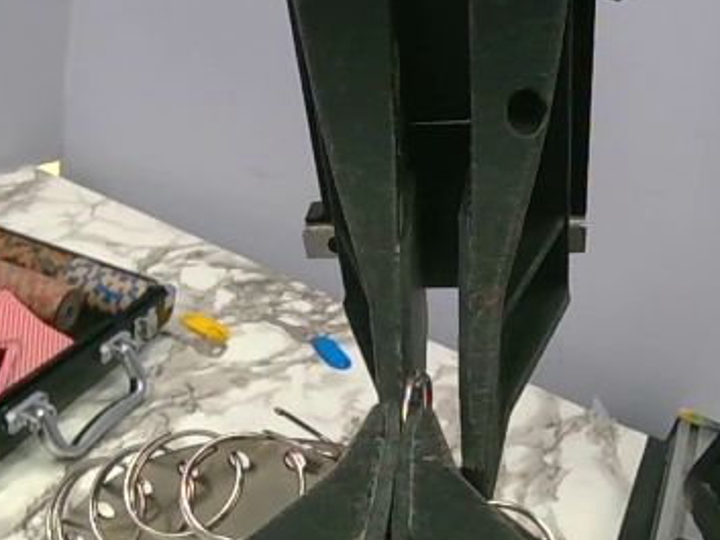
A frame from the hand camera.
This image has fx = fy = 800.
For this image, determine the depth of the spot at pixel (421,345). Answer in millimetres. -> Estimated at 182 mm.
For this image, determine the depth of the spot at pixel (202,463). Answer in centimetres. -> Looks like 52.2 cm.
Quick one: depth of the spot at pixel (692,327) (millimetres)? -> The camera is 697 mm from the spot at pixel (692,327).
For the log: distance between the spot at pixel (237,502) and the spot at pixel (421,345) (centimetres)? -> Roughly 35.1 cm in a straight line.
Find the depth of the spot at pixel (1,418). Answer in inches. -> The camera is 18.2 in from the spot at pixel (1,418).
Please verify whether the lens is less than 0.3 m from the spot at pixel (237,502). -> no
